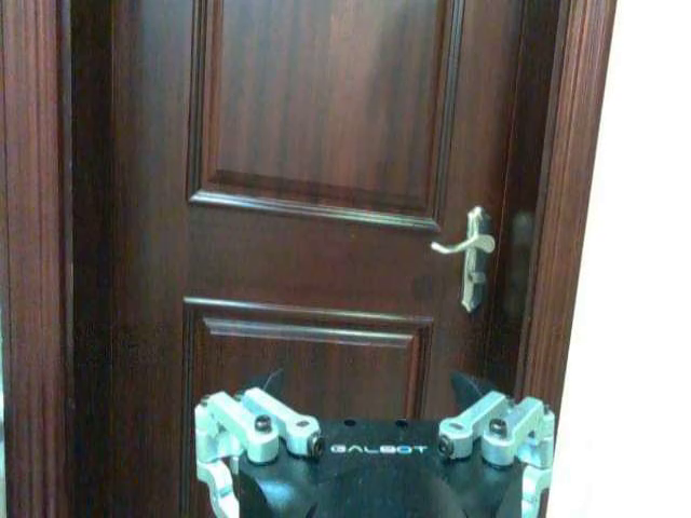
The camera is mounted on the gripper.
Range to the spot at 255,276, in cm? -> 63.5
Depth check: which is nearer the camera, the spot at 227,310 or the spot at 91,136? -> spot at 91,136
More than 100cm between the camera and the spot at 477,359? -> no
Depth to the spot at 43,343, please. (in cm) -> 49.9
Report the depth value at the spot at 609,245. (in cm) -> 61.5
